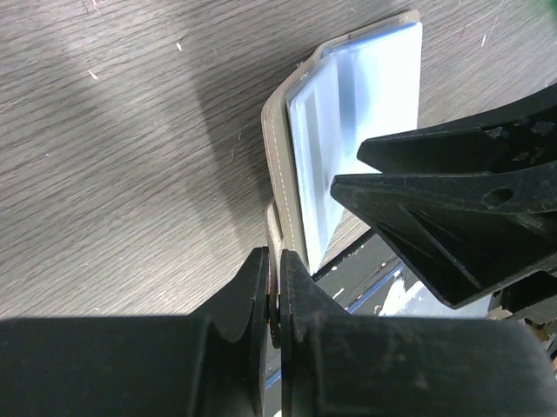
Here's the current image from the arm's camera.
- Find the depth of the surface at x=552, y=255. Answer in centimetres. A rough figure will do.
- 12 cm
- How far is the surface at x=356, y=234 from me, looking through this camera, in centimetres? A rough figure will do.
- 29 cm
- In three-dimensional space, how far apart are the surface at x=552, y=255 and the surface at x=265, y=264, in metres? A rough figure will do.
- 0.09 m
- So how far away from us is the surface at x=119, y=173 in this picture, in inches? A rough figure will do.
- 6 in
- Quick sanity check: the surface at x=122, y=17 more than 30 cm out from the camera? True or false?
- False
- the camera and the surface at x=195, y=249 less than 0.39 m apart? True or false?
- True
